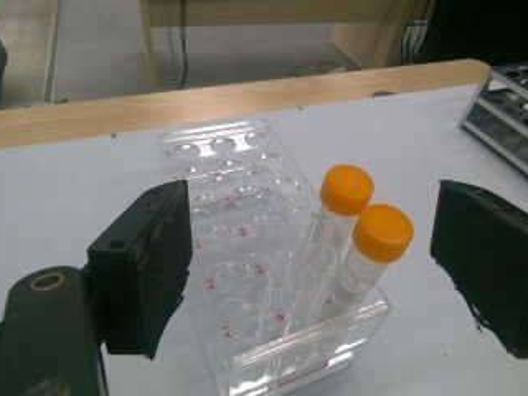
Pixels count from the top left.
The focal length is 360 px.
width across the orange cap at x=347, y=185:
20mm
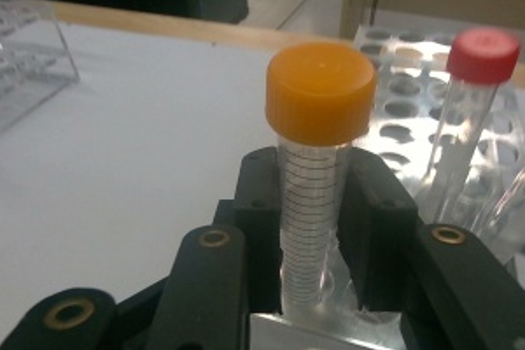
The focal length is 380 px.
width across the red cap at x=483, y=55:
20mm
